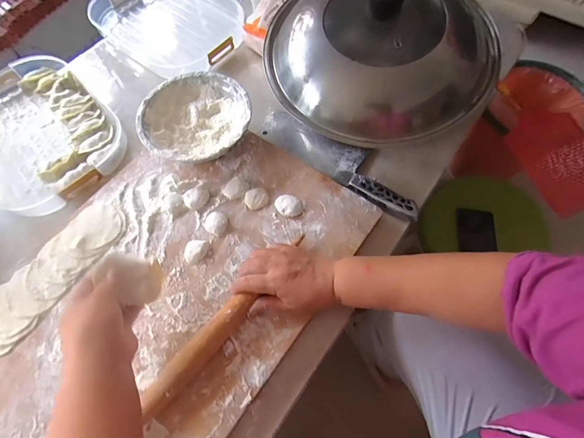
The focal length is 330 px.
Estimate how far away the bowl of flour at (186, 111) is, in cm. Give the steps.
Edges: (135, 116), (252, 115)
Actual size ≈ 17.9 cm
Size in pixels = √((252 - 135)² + (116 - 115)²) = 117 px
Depth = focal length × actual size / size in pixels = 330 × 17.9 / 117 = 50.5 cm
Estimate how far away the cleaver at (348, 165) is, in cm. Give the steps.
Edges: (265, 119), (419, 212)
Actual size ≈ 28.5 cm
Size in pixels = √((419 - 265)² + (212 - 119)²) = 180 px
Depth = focal length × actual size / size in pixels = 330 × 28.5 / 180 = 52.2 cm
